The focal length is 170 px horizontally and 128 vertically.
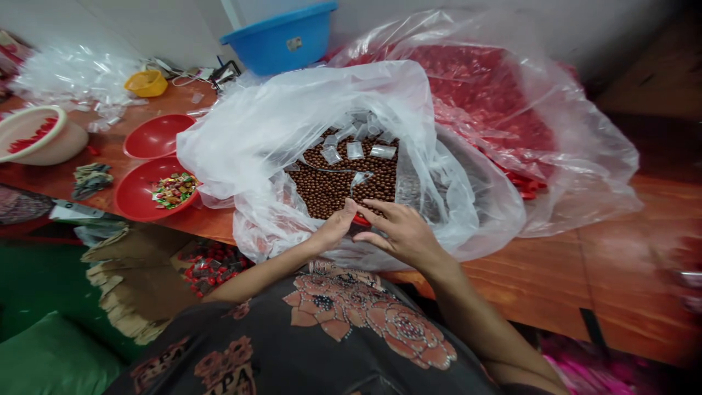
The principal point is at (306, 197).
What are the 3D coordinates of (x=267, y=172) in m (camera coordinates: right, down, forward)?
(-0.082, -0.069, 0.357)

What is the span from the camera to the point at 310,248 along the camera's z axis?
27.0cm

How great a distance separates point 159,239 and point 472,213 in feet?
3.54

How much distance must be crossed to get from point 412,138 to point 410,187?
0.419ft

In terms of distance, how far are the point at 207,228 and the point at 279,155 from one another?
350mm

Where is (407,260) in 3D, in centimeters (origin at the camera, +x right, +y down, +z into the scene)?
(14.0, 11.5, 23.9)

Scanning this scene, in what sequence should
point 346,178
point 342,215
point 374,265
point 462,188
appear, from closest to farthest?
1. point 342,215
2. point 462,188
3. point 374,265
4. point 346,178

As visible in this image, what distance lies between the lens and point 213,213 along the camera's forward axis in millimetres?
500

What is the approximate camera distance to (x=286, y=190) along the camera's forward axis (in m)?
0.44

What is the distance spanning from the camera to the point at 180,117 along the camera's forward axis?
56.5 centimetres

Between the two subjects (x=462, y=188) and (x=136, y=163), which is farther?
(x=136, y=163)

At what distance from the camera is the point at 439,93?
50.2 cm

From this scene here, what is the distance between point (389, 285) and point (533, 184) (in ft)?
1.50

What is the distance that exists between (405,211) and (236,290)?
31.3 cm

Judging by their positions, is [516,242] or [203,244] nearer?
[516,242]

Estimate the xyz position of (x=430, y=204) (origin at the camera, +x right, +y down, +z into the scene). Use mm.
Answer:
(234, 17, 327)

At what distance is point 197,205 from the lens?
0.51 meters

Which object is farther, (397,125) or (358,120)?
(358,120)

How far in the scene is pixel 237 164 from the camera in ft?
1.10

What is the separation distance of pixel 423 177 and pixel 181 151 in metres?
0.47

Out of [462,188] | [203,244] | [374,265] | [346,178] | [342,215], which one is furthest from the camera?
[203,244]

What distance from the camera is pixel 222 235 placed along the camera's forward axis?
0.47 m

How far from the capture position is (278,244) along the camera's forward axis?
0.38 meters
